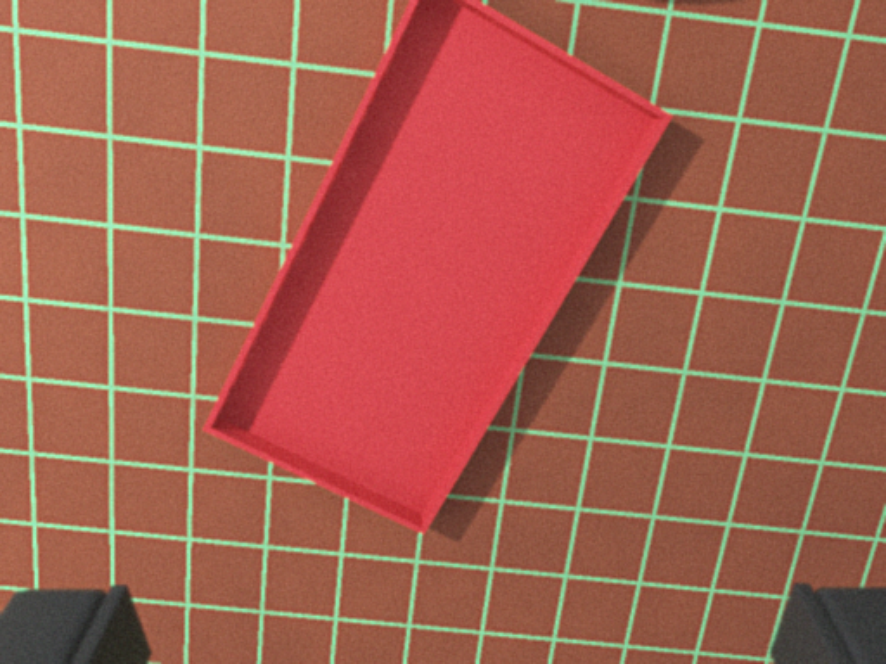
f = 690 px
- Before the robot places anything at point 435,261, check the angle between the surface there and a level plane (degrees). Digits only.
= 0
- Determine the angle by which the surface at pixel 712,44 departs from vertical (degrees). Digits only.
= 90
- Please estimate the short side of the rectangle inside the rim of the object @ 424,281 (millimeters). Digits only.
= 72
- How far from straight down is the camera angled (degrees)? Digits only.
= 15
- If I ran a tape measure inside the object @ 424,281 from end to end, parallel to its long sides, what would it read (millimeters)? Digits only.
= 141
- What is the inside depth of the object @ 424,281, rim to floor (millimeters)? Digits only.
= 9
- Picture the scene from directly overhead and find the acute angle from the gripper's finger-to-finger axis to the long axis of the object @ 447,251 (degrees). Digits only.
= 61
